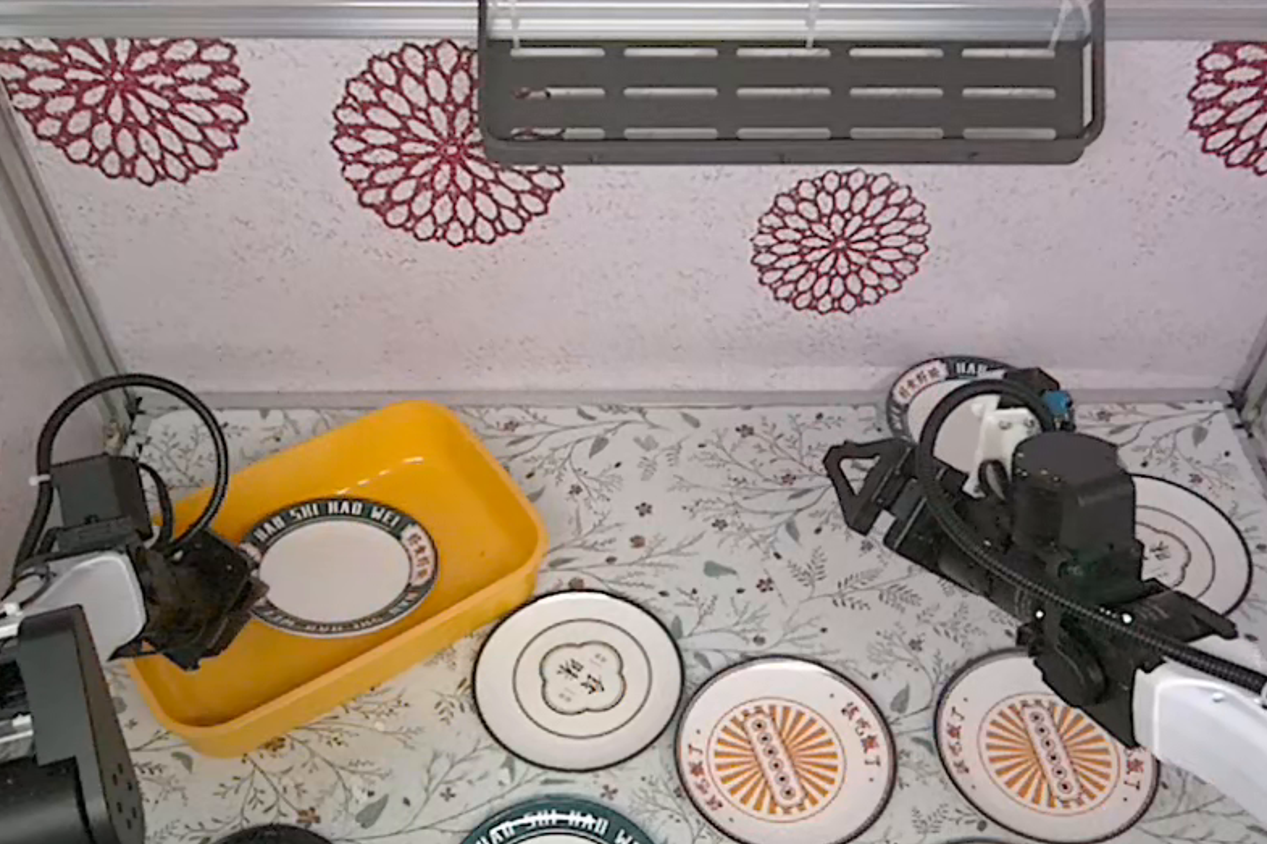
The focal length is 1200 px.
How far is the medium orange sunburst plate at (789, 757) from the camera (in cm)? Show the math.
Edge pixels: (717, 829), (861, 685)
True span ≈ 17.5 cm
Span in the image = √((861 − 717)² + (829 − 685)²) = 204 px
Distance from the camera = focal length × true span / span in the image = 1200 × 17.5 / 204 = 102.9 cm
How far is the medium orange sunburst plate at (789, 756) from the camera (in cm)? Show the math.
Edge pixels: (713, 680), (865, 832)
True span ≈ 17.3 cm
Span in the image = √((865 − 713)² + (832 − 680)²) = 215 px
Distance from the camera = focal length × true span / span in the image = 1200 × 17.3 / 215 = 96.6 cm
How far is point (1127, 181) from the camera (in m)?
1.11
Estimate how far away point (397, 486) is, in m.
1.17
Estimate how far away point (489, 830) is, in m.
0.92
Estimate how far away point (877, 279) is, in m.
1.19
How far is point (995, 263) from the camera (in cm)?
117.5
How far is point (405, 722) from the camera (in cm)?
100.4
